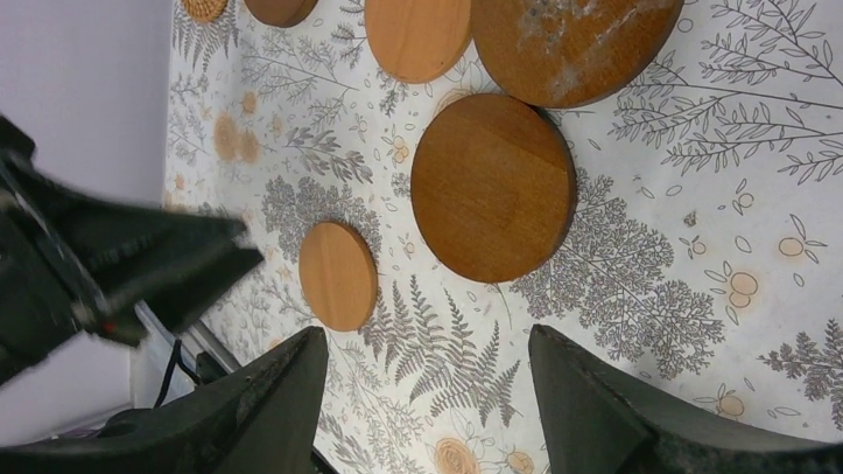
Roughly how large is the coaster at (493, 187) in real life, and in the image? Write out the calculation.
Physical size ~ 10.7 cm
Edges: (470, 280), (515, 99)
Size in the image = sqrt((515 - 470)**2 + (280 - 99)**2) = 187 px
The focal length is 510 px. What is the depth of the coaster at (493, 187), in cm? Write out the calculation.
Depth = focal length * physical size / size in the image = 510 * 10.7 / 187 = 29.2 cm
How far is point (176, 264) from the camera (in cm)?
26.5
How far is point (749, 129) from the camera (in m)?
0.215
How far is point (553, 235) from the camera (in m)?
0.270
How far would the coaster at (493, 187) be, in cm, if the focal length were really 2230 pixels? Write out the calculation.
Depth = focal length * physical size / size in the image = 2230 * 10.7 / 187 = 127.6 cm
